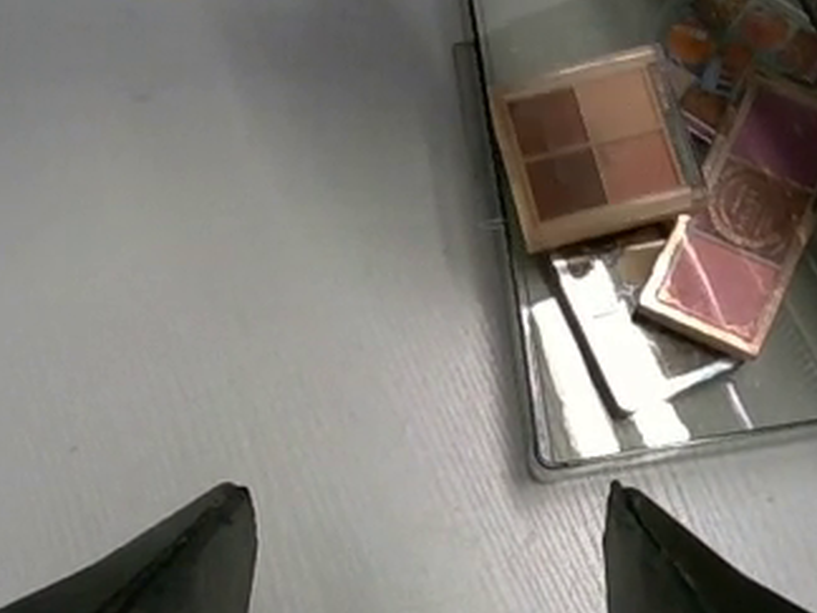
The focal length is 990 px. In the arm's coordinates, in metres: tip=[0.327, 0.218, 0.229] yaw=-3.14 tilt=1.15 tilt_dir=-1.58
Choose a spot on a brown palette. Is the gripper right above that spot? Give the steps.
Brown palette: at (596, 147)
Going straight down, the gripper lands at: (434, 602)
Gap right in the picture ≈ 0.056 m
Gap up in the picture ≈ 0.162 m
Picture right, in the arm's axes = (cos(yaw), sin(yaw)) = (cos(-3.14), sin(-3.14)) = (-1.000, -0.002)
Picture up, in the arm's axes = (-sin(yaw), cos(yaw)) = (0.002, -1.000)
Move = gap right × picture right + gap up × picture up = 0.056 × (-1.000, -0.002) + 0.162 × (0.002, -1.000) = (-0.056, -0.162) m
Target = tip + move = (0.327, 0.218) + (-0.056, -0.162) = (0.271, 0.056) m
Distance to move = √((-0.056)² + (-0.162)²) = 0.171 m
Lined up (within 0.02 m)? 0.171 ≥ 0.02, so no
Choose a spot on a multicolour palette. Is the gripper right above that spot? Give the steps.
Multicolour palette: at (730, 261)
Going straight down, the gripper lands at: (434, 602)
Gap right in the picture ≈ 0.105 m
Gap up in the picture ≈ 0.121 m
Picture right, in the arm's axes = (cos(yaw), sin(yaw)) = (cos(-3.14), sin(-3.14)) = (-1.000, -0.002)
Picture up, in the arm's axes = (-sin(yaw), cos(yaw)) = (0.002, -1.000)
Move = gap right × picture right + gap up × picture up = 0.105 × (-1.000, -0.002) + 0.121 × (0.002, -1.000) = (-0.105, -0.121) m
Target = tip + move = (0.327, 0.218) + (-0.105, -0.121) = (0.222, 0.097) m
Distance to move = √((-0.105)² + (-0.121)²) = 0.160 m
Lined up (within 0.02 m)? 0.160 ≥ 0.02, so no
